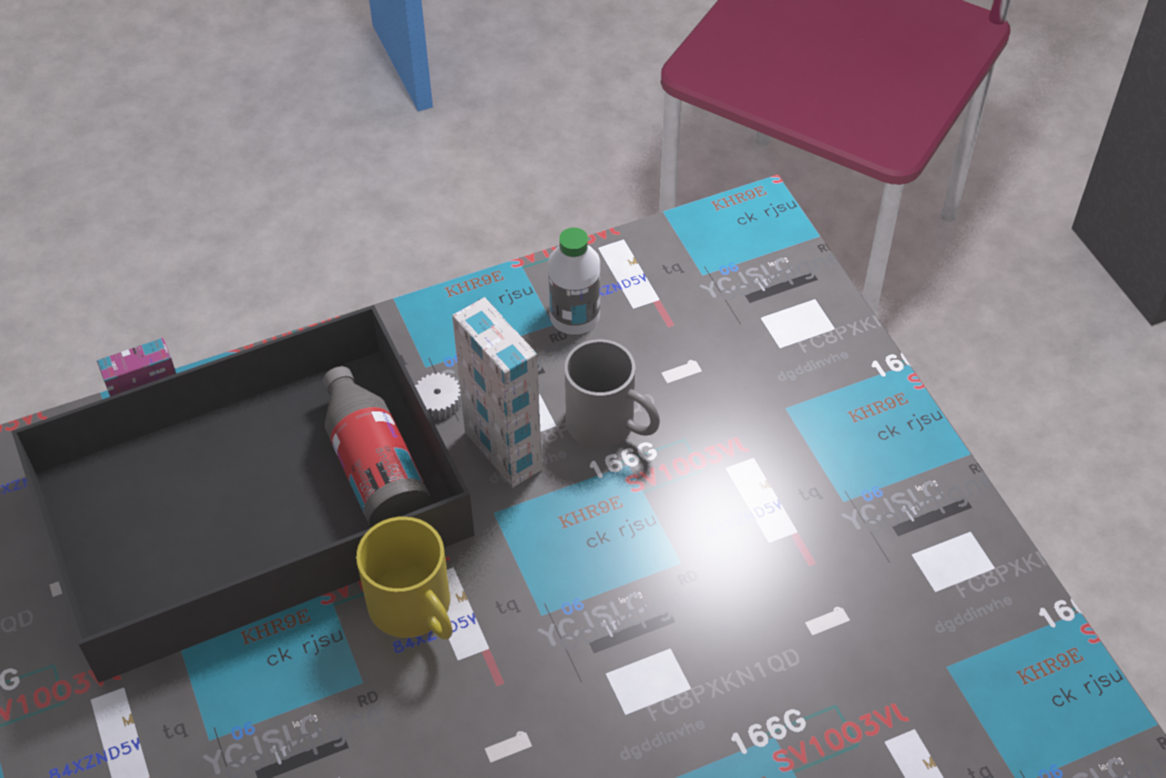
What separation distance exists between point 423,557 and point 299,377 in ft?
0.901

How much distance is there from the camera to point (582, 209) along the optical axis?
3031 millimetres

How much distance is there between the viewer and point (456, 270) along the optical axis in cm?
294.4

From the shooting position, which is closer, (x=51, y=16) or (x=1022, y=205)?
(x=1022, y=205)

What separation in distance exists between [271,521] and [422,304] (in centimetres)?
31.3

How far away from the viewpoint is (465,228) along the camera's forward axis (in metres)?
3.005

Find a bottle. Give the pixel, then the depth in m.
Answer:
(372, 451), 1.616 m

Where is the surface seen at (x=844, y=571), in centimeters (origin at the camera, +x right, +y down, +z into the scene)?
(25.5, 17.8, 161.0)

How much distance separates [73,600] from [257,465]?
232 mm

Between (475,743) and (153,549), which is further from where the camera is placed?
(153,549)

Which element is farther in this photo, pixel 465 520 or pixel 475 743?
pixel 465 520

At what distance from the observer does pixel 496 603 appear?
5.220ft

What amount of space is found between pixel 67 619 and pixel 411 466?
0.357 metres

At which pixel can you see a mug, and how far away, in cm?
(608, 409), 164.8 cm

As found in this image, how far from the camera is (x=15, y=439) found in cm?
161.9

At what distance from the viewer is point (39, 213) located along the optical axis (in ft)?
9.951

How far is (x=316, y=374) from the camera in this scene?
69.12 inches

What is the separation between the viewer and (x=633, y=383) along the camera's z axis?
5.425 ft

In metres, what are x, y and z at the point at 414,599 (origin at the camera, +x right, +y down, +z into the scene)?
(-0.154, 0.193, 1.517)
